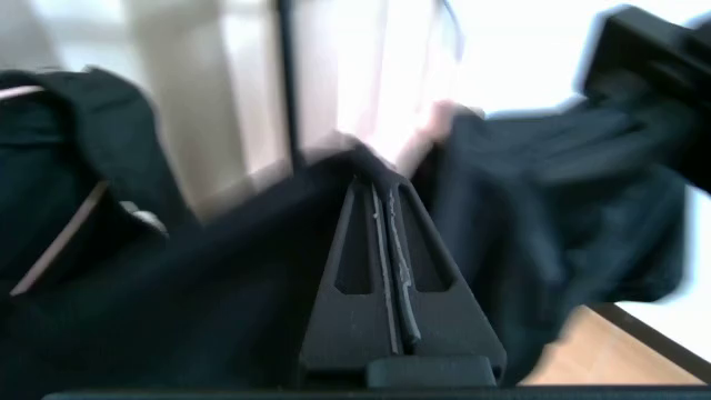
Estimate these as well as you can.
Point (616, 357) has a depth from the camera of 1298 mm.
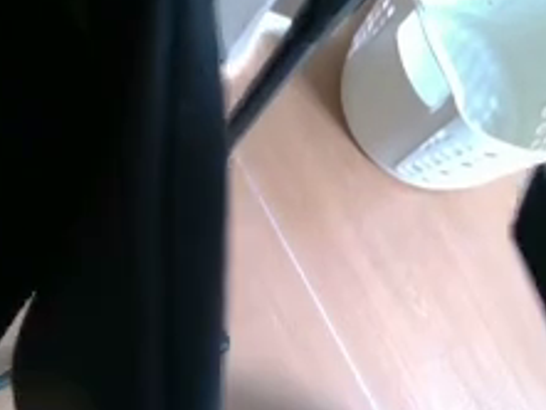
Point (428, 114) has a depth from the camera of 1085 mm.
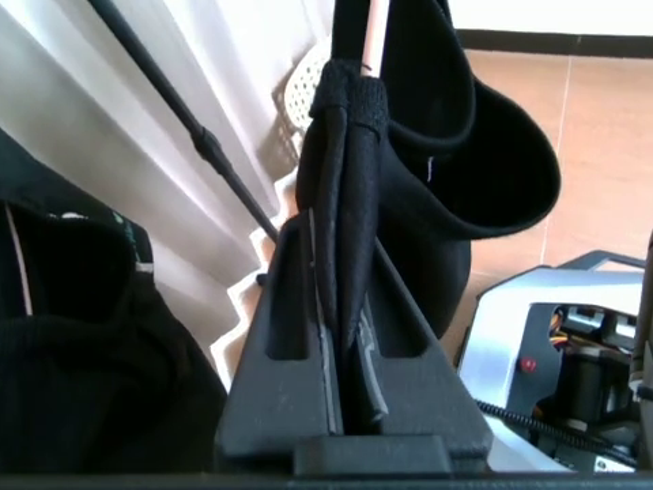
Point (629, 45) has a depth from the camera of 1436 mm.
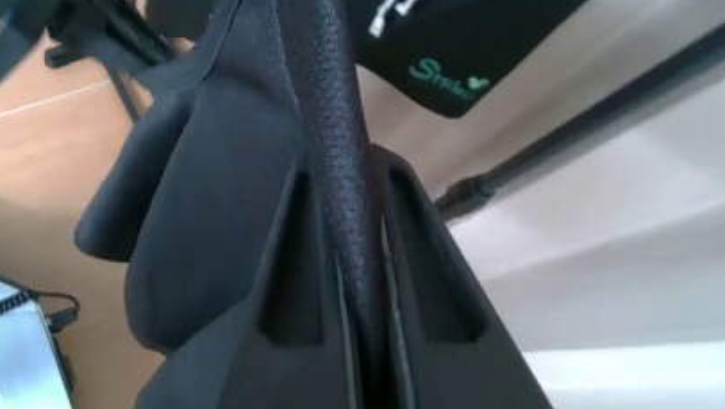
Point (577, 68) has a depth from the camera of 667 mm.
